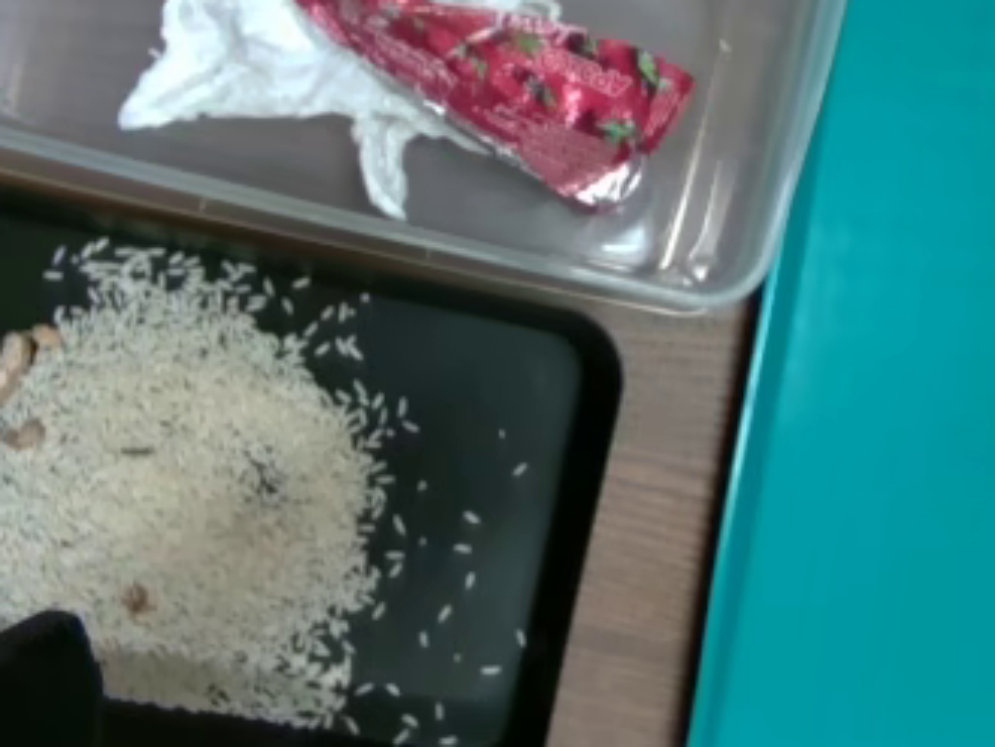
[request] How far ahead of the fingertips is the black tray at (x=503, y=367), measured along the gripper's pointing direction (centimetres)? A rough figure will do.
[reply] 26 centimetres from the fingertips.
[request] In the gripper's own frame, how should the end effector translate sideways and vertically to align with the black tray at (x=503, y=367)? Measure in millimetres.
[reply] Shift 26 millimetres left and 109 millimetres down.
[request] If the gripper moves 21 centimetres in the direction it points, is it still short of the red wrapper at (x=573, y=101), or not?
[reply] yes
